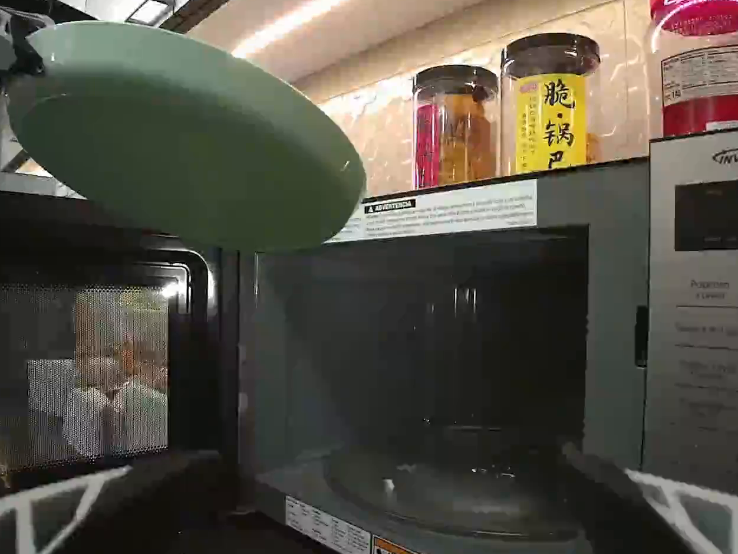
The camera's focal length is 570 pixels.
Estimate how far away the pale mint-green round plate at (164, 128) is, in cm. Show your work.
Actual size ≈ 14.9 cm
Edges: (25, 76), (354, 206)
Size in pixels = √((354 − 25)² + (206 − 76)²) = 354 px
Distance = focal length × actual size ÷ size in pixels = 570 × 14.9 ÷ 354 = 24.0 cm
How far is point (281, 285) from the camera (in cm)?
58.7
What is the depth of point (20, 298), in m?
0.436
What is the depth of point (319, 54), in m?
1.000
